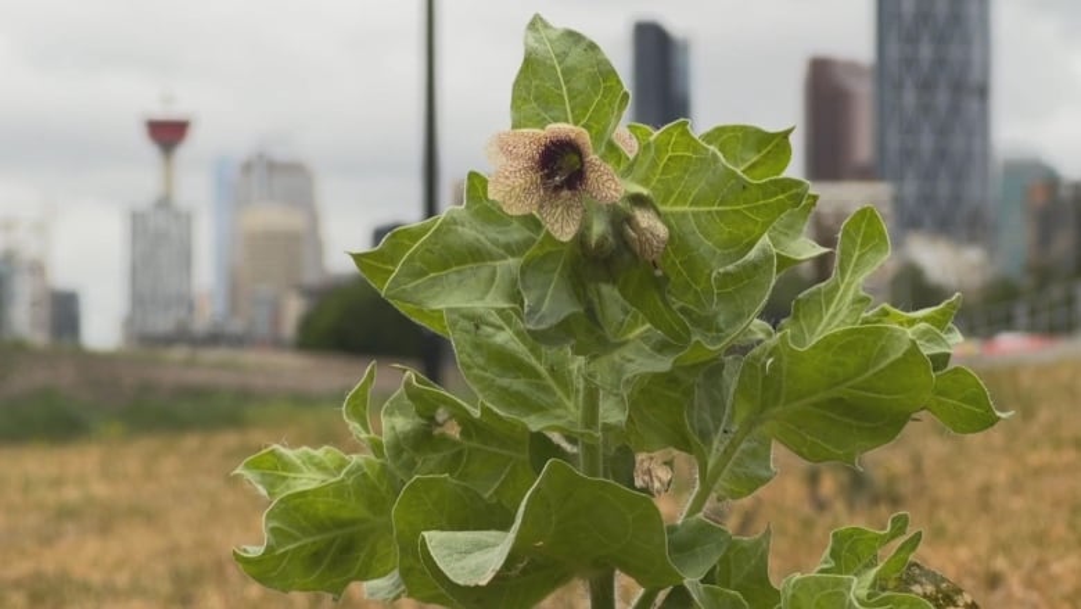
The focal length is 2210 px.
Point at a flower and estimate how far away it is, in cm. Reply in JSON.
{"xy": [549, 175], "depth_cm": 49.3}
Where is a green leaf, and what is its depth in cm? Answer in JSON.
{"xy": [566, 533], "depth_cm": 49.8}
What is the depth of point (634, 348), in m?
0.50
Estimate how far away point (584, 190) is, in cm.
49.3
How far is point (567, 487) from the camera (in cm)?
49.6
